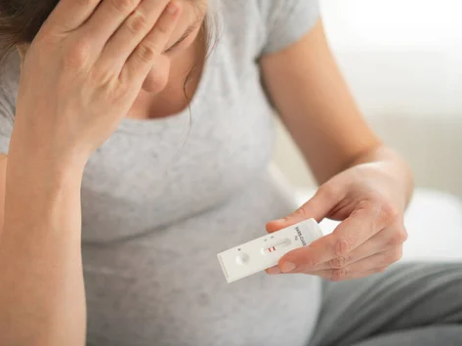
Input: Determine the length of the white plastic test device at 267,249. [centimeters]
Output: Maybe 6.6 centimeters.
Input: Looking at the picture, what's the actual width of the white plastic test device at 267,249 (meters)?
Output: My estimate is 0.019 meters.
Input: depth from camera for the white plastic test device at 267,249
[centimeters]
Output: The white plastic test device at 267,249 sits about 50.7 centimeters away.
